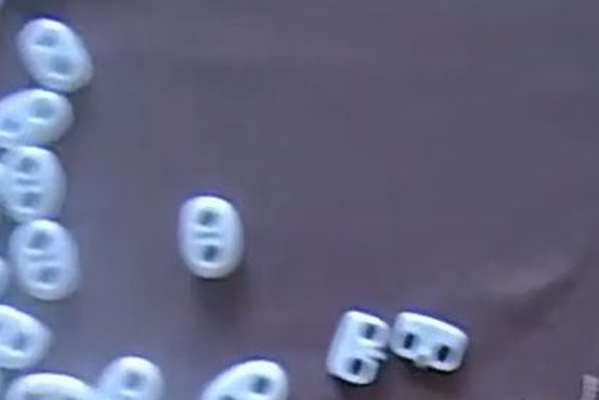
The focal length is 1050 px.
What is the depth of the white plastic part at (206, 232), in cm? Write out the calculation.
Opposite edges: (210, 195), (210, 279)
Real size ≈ 2.4 cm
Apparent size = 279 - 195 = 84 px
Distance from the camera = focal length * real size / apparent size = 1050 * 2.4 / 84 = 30.0 cm
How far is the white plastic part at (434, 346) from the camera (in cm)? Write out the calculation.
Opposite edges: (391, 329), (466, 354)
Real size ≈ 2.2 cm
Apparent size = sqrt((466 - 391)^2 + (354 - 329)^2) = 79 px
Distance from the camera = focal length * real size / apparent size = 1050 * 2.2 / 79 = 29.2 cm
